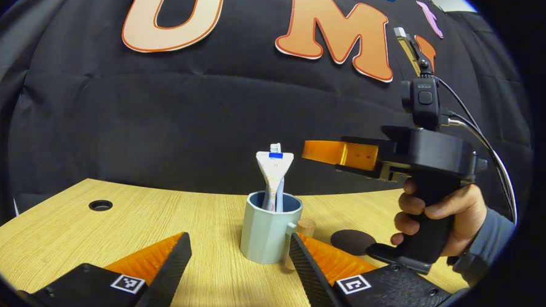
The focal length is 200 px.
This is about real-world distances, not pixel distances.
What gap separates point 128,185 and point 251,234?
0.41 m

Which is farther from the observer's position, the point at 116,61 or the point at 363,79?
the point at 363,79

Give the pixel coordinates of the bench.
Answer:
(213, 306)

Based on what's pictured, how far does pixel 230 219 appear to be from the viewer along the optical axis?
38.6 cm

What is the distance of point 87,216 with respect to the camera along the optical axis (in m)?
0.24

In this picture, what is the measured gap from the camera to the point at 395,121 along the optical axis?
22.85 inches

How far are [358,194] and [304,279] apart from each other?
600mm

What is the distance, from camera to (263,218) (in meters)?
0.24

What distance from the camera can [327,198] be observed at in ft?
1.88

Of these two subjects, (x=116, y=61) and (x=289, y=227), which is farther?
(x=116, y=61)

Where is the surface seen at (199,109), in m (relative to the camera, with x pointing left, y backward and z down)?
(0.168, -0.419, -0.117)

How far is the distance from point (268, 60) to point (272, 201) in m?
0.36

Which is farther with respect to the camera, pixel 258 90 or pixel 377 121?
pixel 377 121

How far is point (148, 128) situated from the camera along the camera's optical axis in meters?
0.40

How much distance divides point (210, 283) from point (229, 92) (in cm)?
42.6

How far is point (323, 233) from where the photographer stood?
0.37m

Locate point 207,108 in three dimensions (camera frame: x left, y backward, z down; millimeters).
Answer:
(148, -423, -120)

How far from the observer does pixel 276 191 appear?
0.857 ft
